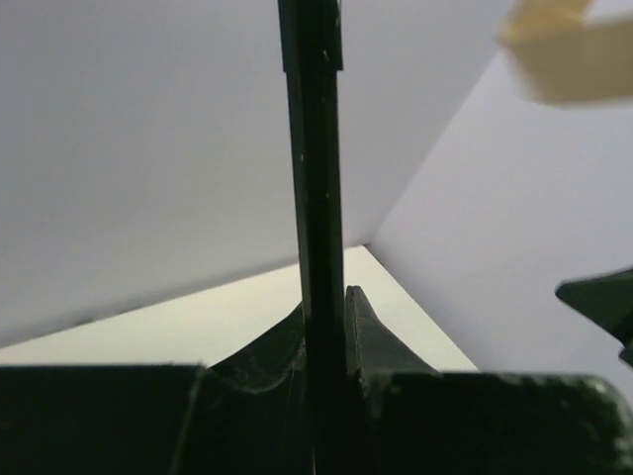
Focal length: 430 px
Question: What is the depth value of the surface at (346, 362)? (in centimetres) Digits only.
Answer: 8.2

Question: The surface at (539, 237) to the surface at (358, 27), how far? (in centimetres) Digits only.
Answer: 50.2

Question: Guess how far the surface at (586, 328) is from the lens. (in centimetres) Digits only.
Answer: 71.6

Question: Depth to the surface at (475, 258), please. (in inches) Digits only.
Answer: 33.4

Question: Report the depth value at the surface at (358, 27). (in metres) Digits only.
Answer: 0.513

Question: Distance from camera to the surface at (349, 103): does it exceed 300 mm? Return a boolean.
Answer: True

